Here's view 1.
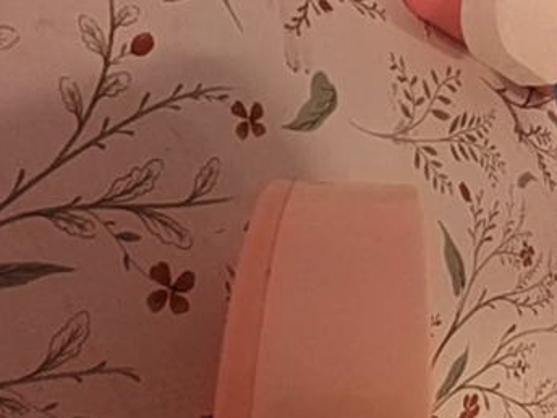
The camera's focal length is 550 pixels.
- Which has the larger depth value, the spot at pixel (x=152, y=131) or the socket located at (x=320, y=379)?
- The spot at pixel (x=152, y=131).
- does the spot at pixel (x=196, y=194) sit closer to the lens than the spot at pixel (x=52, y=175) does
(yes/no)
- No.
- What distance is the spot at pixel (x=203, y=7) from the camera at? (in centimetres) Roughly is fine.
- 15 cm.
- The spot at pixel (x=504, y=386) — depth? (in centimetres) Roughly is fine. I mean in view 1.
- 23 cm.
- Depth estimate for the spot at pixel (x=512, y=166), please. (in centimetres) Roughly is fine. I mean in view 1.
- 26 cm.
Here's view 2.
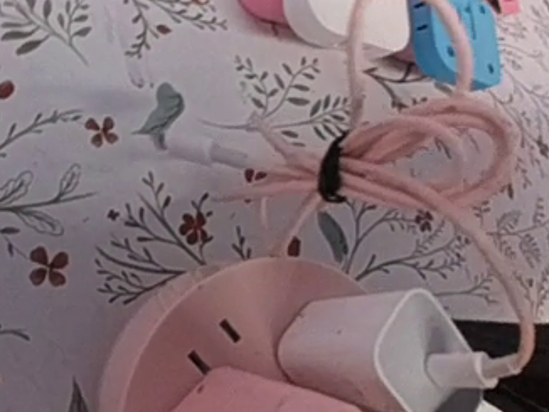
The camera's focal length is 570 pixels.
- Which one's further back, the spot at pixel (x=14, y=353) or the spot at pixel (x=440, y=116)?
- The spot at pixel (x=14, y=353).
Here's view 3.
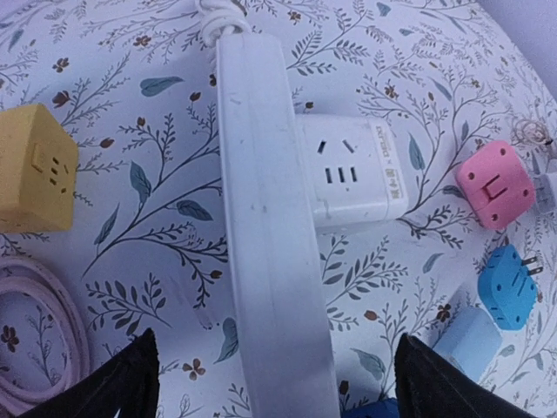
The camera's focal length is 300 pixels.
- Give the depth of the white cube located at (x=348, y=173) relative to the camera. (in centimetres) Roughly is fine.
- 13 cm.
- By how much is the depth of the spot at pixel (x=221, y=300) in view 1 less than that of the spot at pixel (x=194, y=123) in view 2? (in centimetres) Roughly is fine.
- 8 cm.
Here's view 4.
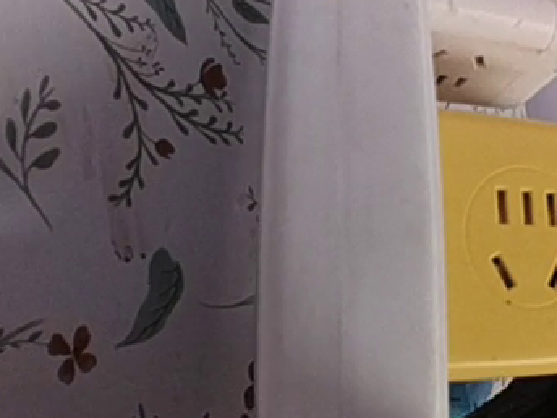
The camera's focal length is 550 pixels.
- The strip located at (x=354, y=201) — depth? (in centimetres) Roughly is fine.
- 8 cm.
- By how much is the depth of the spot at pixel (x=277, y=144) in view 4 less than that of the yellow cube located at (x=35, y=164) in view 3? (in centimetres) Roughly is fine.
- 3 cm.
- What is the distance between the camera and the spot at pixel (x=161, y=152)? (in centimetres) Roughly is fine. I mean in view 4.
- 14 cm.
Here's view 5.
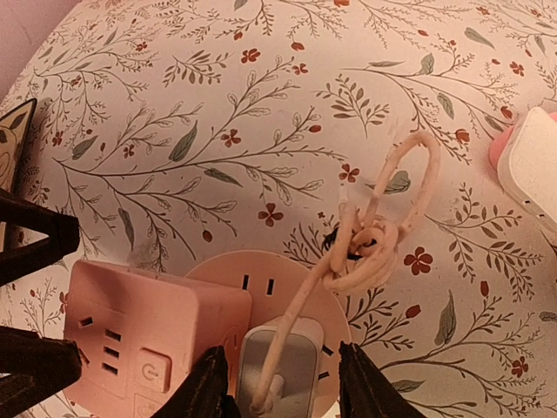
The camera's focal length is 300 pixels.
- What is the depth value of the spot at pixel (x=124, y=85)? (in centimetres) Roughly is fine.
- 24 cm.
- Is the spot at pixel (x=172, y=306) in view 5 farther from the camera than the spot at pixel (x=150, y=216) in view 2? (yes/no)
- No.
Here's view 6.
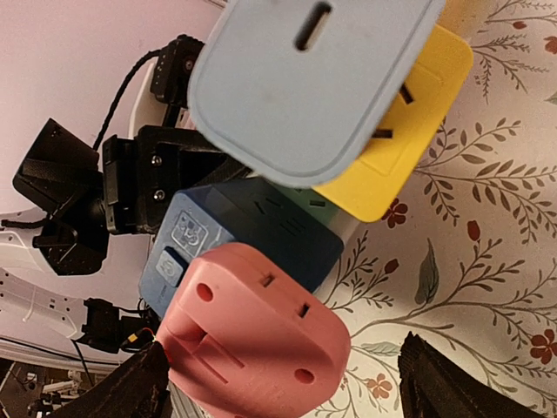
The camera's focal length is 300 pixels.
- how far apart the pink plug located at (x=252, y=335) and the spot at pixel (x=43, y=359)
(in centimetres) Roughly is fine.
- 83 cm.
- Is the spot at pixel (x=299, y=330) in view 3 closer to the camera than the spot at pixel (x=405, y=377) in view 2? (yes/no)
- Yes.
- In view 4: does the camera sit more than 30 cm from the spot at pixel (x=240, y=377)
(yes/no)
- No.
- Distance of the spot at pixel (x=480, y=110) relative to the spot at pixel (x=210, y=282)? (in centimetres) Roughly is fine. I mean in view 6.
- 15 cm.
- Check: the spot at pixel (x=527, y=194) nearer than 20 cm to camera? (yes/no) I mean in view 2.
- No.
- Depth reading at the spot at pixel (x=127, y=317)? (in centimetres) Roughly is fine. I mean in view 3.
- 15 cm.
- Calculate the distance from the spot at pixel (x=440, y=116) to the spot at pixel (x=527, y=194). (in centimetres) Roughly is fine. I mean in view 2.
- 29 cm.
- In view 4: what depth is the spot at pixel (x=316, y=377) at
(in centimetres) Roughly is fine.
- 8 cm.
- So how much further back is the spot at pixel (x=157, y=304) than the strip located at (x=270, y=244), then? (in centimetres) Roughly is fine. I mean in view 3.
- 6 cm.
